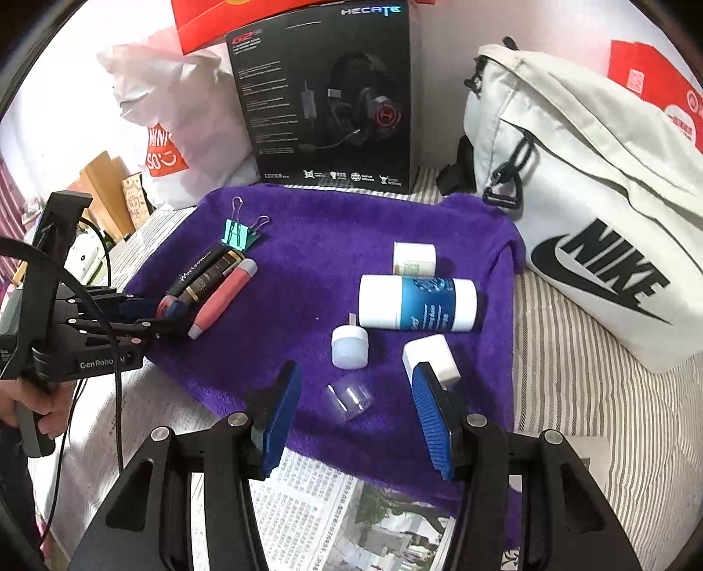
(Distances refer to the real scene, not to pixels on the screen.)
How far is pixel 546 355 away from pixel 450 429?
153 mm

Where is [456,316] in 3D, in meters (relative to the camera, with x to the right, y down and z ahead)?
(0.062, 0.012, 0.161)

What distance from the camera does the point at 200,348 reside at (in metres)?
0.191

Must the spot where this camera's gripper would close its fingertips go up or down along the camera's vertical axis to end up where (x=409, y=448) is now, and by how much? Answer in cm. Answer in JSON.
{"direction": "down", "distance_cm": 5.2}

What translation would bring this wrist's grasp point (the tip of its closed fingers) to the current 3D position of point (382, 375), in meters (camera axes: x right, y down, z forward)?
(0.015, 0.014, 0.040)

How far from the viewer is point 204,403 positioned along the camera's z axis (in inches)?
5.30

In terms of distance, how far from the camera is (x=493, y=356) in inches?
5.67

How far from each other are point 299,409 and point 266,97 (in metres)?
0.323

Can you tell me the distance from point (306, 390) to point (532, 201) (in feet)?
0.697

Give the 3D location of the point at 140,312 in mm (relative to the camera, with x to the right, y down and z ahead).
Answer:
(-191, 13, 182)

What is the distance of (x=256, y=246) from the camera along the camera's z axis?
0.852 feet

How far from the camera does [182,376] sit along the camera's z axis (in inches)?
5.74

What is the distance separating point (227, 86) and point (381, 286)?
0.333 meters

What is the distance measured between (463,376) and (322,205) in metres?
0.199

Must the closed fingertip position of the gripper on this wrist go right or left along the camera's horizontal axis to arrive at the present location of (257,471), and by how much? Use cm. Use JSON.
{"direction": "left", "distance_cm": 2.8}

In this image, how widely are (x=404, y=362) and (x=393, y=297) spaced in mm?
41

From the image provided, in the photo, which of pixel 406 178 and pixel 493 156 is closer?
pixel 493 156

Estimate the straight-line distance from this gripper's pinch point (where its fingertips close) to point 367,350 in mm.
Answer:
37

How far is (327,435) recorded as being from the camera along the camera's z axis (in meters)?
0.147

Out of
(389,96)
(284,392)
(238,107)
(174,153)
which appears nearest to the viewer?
(284,392)

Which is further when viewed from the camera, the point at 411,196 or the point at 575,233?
the point at 411,196

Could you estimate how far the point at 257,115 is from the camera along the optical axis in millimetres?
261

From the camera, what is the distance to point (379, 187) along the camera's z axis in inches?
12.07

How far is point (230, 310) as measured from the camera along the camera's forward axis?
21.2 centimetres

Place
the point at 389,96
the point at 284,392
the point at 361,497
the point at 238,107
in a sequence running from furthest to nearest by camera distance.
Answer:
1. the point at 238,107
2. the point at 389,96
3. the point at 361,497
4. the point at 284,392

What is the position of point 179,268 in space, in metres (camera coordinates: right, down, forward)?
(-0.194, -0.032, 0.247)

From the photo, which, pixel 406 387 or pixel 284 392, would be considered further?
pixel 406 387
